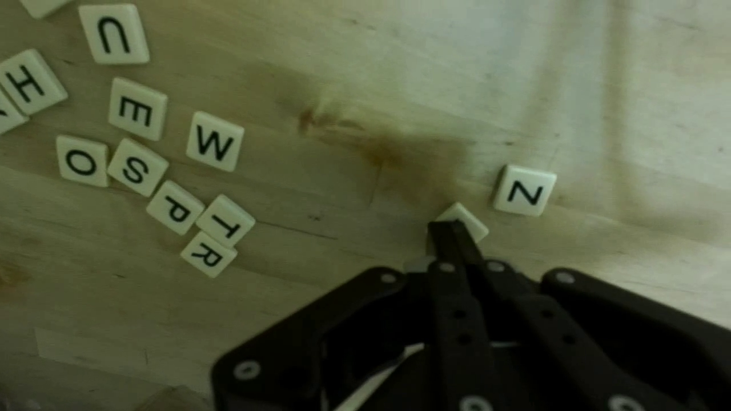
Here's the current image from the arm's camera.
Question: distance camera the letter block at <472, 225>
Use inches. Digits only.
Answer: 6.8

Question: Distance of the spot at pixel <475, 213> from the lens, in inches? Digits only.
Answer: 6.7

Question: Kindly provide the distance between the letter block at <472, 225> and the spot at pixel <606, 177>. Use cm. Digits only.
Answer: 5.3

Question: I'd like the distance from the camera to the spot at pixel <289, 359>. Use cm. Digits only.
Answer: 8.9

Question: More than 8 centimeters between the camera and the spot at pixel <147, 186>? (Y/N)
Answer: Y

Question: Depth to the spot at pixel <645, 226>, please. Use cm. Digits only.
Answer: 16.8

